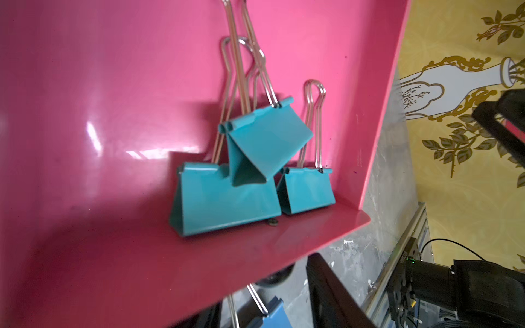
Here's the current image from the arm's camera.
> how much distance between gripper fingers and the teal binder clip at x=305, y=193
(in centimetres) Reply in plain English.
Straight-line range from the fingertips to the teal binder clip at x=305, y=193: 4.5 centimeters.
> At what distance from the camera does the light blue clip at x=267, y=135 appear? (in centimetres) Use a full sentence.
From the lens, the light blue clip at x=267, y=135 is about 7.8 centimeters away.
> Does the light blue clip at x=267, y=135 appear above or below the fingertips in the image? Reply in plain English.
In the image, the light blue clip at x=267, y=135 is above the fingertips.
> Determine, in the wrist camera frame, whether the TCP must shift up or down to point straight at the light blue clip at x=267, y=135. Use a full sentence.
To line up on the light blue clip at x=267, y=135, the camera view shows the gripper should go up.
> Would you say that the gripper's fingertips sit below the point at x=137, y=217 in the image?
Yes.
